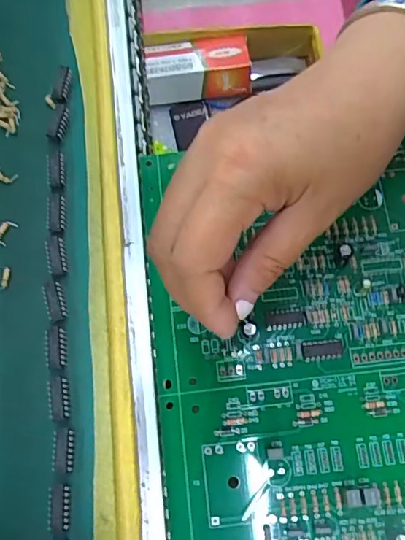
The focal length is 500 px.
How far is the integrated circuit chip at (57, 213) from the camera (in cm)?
25.0
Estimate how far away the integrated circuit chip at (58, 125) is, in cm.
26.6
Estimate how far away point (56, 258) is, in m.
0.24
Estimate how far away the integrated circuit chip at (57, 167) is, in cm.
25.7
